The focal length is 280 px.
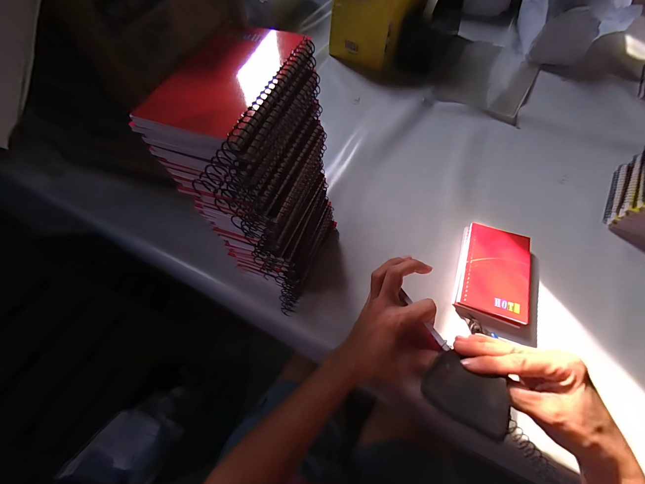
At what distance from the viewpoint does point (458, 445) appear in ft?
1.322

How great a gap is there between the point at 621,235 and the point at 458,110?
33.8 centimetres

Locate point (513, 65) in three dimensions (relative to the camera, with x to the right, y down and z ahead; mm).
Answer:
(458, -423, 669)

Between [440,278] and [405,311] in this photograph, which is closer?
[405,311]

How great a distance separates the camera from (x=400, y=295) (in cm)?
30.2

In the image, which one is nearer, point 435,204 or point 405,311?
point 405,311

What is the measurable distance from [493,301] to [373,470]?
31.3 cm

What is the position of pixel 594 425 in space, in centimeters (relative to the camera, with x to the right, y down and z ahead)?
(20.7, 13.9, 21.1)

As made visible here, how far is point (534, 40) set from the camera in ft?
1.955

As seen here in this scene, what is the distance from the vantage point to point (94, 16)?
26.7 cm

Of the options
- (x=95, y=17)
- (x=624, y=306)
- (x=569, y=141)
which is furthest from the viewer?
(x=569, y=141)

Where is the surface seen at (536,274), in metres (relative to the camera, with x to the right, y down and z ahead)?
(0.302, 0.046, 0.393)

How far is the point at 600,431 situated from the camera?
0.692 feet

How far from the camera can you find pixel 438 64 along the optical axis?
2.020ft

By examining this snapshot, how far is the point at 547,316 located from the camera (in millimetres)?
364

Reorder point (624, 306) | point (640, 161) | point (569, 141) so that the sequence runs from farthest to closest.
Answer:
point (569, 141), point (640, 161), point (624, 306)

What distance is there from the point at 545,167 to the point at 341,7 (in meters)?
0.518

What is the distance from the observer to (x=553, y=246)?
413 mm

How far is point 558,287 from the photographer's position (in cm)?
38.9

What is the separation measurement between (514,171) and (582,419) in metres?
0.390

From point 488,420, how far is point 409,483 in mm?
297

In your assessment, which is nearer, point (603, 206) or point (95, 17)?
point (95, 17)

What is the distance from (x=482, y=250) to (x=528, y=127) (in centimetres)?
31.9
